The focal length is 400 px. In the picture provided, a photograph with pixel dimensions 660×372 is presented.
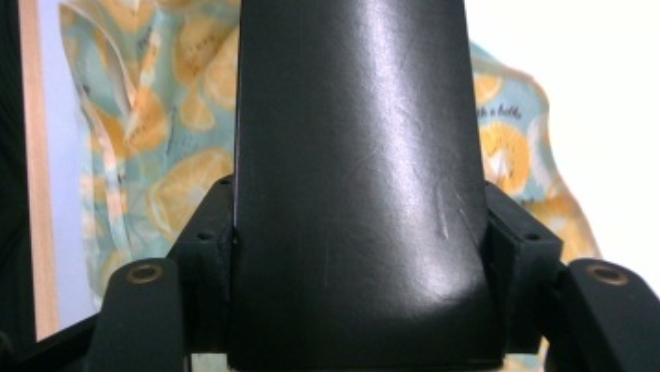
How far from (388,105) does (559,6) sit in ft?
1.07

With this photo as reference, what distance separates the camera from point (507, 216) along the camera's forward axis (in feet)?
0.27

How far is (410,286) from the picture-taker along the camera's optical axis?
0.260 ft

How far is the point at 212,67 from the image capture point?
222 mm

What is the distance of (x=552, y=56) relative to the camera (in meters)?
0.32

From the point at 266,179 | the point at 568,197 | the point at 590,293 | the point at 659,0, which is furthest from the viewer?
the point at 659,0

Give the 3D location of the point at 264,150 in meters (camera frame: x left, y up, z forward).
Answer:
(0.014, 0.008, 0.084)

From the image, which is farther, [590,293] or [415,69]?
[415,69]

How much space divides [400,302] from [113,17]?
23.3 centimetres

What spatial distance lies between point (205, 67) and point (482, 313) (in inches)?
7.85

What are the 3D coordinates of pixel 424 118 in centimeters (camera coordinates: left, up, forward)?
(-2.0, 1.5, 8.7)

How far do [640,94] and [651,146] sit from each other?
1.71 inches

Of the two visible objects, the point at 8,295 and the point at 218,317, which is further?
the point at 8,295

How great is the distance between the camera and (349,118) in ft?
0.28

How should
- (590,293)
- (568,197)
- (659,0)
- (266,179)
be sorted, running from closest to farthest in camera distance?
(590,293) → (266,179) → (568,197) → (659,0)

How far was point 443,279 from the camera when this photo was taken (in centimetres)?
8.0

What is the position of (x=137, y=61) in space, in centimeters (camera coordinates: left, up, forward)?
(11.1, 7.2, 22.4)

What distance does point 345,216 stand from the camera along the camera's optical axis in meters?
0.08

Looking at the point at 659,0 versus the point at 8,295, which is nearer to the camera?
the point at 8,295

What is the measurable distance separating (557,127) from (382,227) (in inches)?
11.19

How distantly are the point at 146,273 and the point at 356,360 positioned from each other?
0.04m

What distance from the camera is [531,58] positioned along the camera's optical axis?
0.31 meters

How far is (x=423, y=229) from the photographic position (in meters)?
0.08
